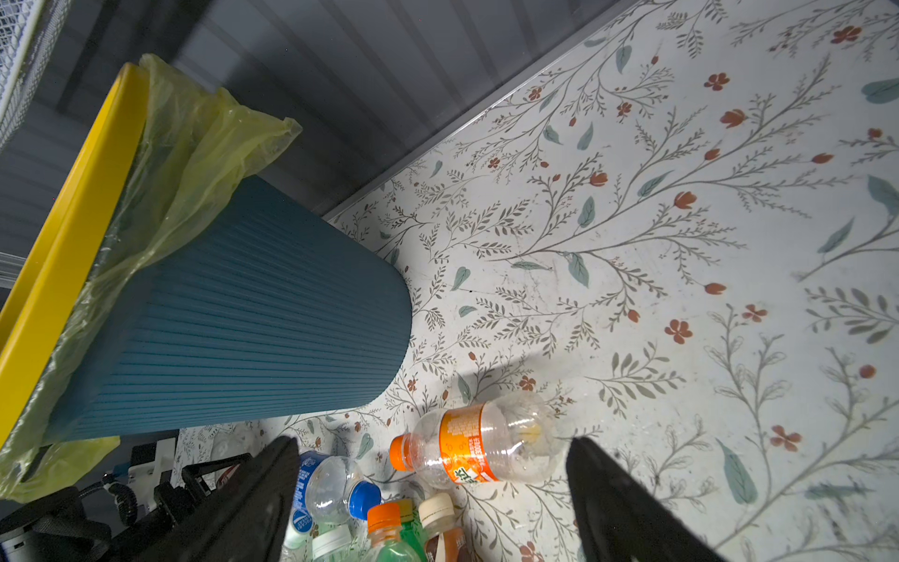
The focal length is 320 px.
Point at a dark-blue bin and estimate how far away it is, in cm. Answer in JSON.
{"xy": [263, 324], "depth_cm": 23.8}
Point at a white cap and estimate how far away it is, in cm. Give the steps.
Location: (435, 508)
Endpoints: (419, 515), (452, 502)
Size in the image = sqrt((452 - 419)^2 + (515 - 502)^2) = 35 px
Actual size ≈ 3.2 cm
Depth = focal length * actual size / size in the image = 320 * 3.2 / 35 = 29.3 cm
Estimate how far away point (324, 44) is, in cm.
37.4
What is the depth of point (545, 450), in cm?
24.2
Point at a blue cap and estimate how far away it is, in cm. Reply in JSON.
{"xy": [366, 492], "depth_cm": 32.6}
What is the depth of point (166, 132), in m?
0.177
